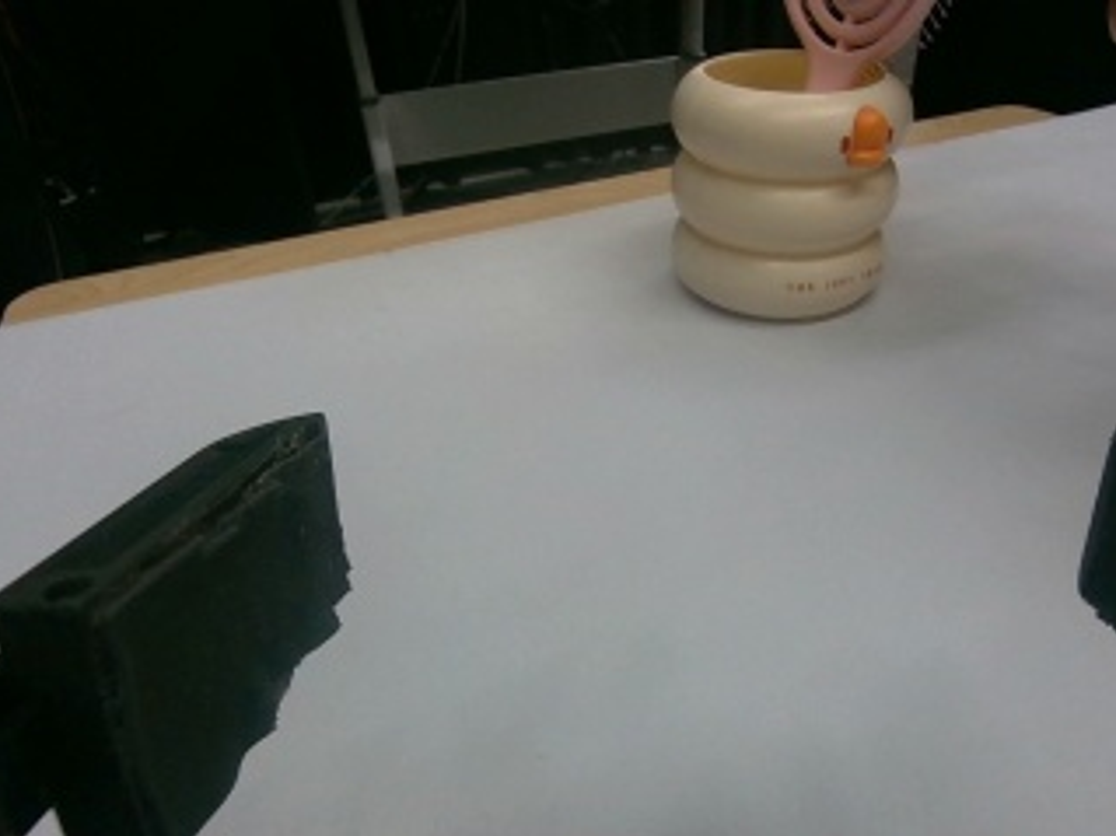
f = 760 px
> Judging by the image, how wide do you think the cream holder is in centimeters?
Side to side, the width of the cream holder is about 9.7 cm.
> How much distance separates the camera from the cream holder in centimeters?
In this image, the depth of the cream holder is roughly 30.7 cm.
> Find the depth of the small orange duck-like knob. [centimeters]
The small orange duck-like knob has a depth from the camera of 29.8 cm.
